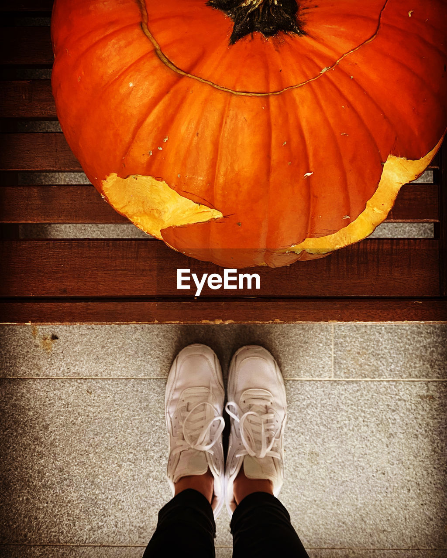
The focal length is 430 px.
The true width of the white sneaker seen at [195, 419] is 8.2 centimeters.
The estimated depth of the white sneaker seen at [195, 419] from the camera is 64.1 centimeters.
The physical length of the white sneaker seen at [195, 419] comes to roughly 25.5 centimeters.
